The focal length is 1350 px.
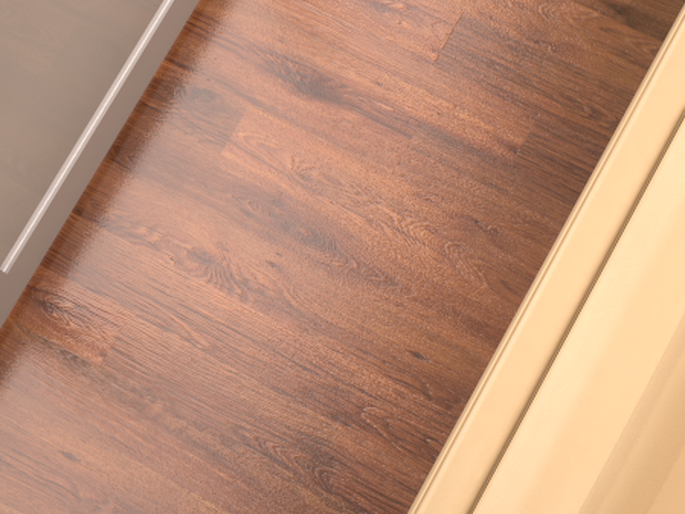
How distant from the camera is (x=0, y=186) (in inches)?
98.8

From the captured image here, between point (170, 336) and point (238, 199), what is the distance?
313 millimetres

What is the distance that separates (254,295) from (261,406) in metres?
0.23

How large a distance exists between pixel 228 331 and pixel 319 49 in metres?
0.62

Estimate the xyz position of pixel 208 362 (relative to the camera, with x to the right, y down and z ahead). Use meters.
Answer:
(-0.27, 0.21, 2.69)

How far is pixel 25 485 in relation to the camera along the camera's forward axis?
8.77 feet

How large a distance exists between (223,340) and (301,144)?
1.43 feet

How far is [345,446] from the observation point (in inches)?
103

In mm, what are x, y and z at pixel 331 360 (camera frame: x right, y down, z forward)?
(-21, 206, 2658)

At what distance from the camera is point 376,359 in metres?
2.65

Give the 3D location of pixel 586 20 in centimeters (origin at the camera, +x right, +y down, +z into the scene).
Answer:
(50, -48, 278)

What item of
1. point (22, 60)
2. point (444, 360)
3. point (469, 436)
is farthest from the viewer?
point (444, 360)

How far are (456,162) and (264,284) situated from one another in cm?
46

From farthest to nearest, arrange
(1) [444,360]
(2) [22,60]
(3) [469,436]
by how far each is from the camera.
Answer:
(1) [444,360] > (2) [22,60] > (3) [469,436]

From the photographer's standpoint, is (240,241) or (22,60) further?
(240,241)

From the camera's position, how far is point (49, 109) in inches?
100

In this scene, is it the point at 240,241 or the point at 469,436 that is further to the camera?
the point at 240,241

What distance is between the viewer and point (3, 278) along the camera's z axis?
266 cm

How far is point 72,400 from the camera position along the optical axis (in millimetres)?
2707

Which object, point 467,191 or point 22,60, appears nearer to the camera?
point 22,60

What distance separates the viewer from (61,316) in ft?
9.05

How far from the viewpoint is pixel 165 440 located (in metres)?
2.66

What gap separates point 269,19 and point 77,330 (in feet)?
2.49
